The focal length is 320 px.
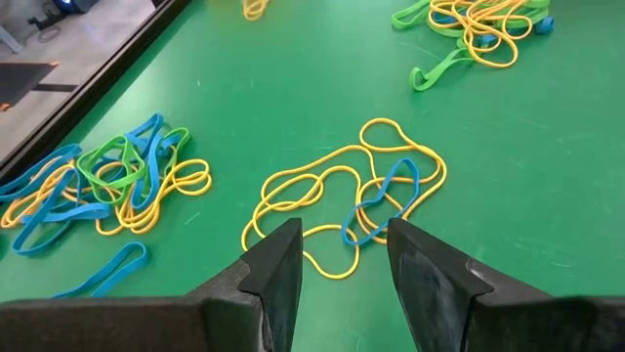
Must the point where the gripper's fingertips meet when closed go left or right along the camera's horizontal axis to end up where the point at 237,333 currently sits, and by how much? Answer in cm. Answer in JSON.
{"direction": "left", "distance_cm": 2.1}

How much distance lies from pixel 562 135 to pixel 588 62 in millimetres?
92

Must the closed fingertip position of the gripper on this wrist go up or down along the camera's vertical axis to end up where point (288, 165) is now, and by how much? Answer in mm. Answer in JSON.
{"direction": "up", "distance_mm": 30}

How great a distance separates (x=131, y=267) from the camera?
8.88 inches

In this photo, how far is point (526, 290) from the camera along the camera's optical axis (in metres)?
0.060

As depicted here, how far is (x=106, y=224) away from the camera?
10.12 inches

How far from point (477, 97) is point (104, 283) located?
32.3cm

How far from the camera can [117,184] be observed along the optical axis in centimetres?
25.5

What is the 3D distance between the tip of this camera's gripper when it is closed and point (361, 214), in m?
0.113

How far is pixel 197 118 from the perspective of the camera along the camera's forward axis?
317 mm

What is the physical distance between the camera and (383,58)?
0.319 metres

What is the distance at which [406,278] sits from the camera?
88 mm

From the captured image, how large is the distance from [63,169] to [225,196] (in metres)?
0.171

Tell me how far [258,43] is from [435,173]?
0.874ft

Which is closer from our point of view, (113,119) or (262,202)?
(262,202)

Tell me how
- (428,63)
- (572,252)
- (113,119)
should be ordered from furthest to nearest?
1. (113,119)
2. (428,63)
3. (572,252)

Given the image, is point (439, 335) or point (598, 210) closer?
point (439, 335)

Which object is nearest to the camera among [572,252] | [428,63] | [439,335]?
[439,335]

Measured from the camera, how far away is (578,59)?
27.1 cm

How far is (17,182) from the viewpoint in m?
0.294

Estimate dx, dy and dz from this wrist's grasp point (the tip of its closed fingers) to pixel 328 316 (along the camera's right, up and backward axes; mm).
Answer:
(-2, -62, -78)

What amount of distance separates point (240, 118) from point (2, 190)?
8.93 inches

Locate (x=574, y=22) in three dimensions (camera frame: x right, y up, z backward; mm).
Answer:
(248, 150, -300)

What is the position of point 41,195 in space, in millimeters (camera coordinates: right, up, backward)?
(-247, -15, -282)

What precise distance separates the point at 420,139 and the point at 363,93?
0.247ft

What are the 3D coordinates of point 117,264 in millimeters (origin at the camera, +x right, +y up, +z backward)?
(-147, -63, -233)
